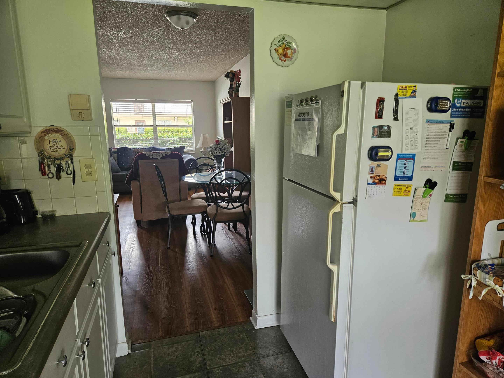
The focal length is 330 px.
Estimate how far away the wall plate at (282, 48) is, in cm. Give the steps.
Endpoints: (284, 34), (284, 66)
Actual size: about 19.4 cm
Size in pixels = 66 - 34 = 32 px
Distance from the camera = focal length * actual size / size in pixels = 330 * 19.4 / 32 = 200.1 cm
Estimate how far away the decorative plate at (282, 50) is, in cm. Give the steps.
Endpoints: (284, 34), (284, 66)
Actual size: about 19.4 cm
Size in pixels = 66 - 34 = 32 px
Distance from the camera = focal length * actual size / size in pixels = 330 * 19.4 / 32 = 200.1 cm
